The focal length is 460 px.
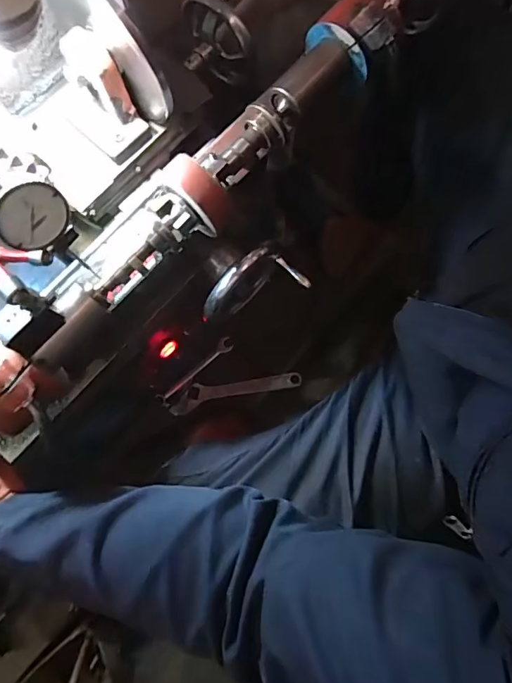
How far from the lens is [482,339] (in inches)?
11.39

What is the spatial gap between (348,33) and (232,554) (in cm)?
47.9

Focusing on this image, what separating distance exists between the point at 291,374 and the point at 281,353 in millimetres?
64

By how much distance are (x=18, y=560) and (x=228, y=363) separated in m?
0.68

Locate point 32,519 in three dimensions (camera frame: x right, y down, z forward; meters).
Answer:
(-0.184, 0.142, 0.384)

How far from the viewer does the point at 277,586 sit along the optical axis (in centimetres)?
32.2

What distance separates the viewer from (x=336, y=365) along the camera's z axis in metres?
1.10

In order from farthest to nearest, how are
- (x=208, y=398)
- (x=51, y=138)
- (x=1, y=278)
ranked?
(x=208, y=398)
(x=51, y=138)
(x=1, y=278)

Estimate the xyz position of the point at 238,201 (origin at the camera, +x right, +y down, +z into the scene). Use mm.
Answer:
(-27, -205, 636)

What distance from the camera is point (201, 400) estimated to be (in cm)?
100.4

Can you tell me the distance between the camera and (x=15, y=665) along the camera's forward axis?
38.11 inches

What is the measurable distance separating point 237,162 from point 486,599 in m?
0.39

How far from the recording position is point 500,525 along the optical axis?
233mm

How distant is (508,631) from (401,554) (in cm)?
10.6

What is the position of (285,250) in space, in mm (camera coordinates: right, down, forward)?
(61, -205, 981)

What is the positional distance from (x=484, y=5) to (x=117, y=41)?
2.147 ft

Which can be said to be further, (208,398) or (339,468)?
(208,398)

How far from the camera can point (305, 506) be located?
0.47 metres

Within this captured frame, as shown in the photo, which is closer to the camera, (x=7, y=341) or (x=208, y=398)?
(x=7, y=341)

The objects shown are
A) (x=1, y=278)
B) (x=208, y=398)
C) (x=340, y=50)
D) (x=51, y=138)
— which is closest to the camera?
(x=1, y=278)

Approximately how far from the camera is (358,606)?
0.29 meters

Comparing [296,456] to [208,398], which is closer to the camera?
[296,456]

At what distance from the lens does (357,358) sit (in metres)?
1.11
